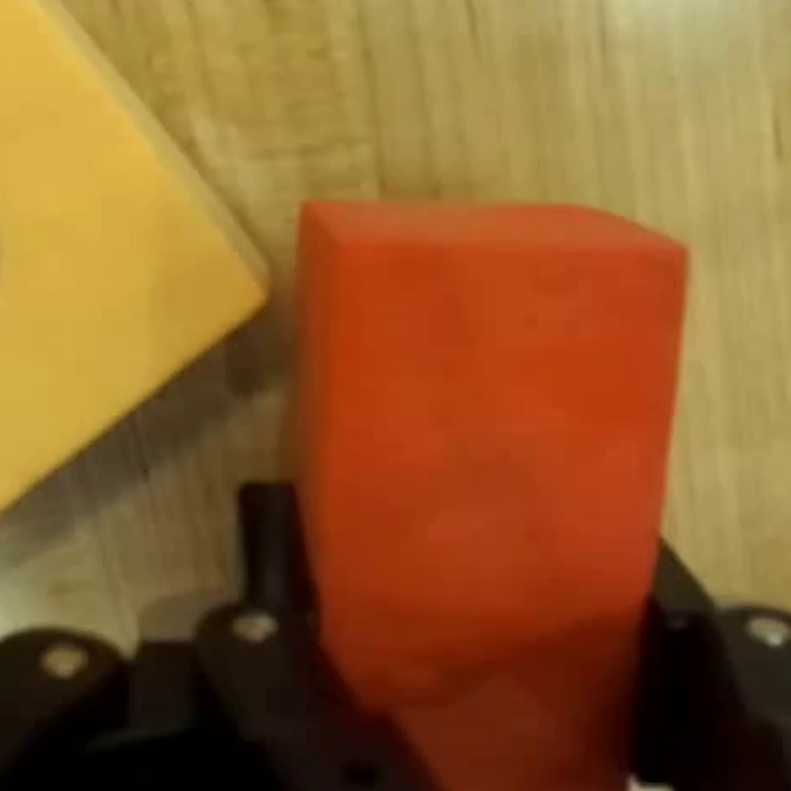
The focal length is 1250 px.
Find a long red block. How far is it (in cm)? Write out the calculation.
Location: (494, 315)
Endpoints: (304, 523), (656, 531)
Apparent span = sqrt((656 - 304)**2 + (531 - 523)**2) = 352 px
Physical span ~ 3.8 cm
Depth = focal length * physical span / apparent span = 1250 * 3.8 / 352 = 13.5 cm
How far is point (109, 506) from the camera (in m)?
0.185
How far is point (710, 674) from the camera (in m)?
0.124
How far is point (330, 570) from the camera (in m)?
0.137
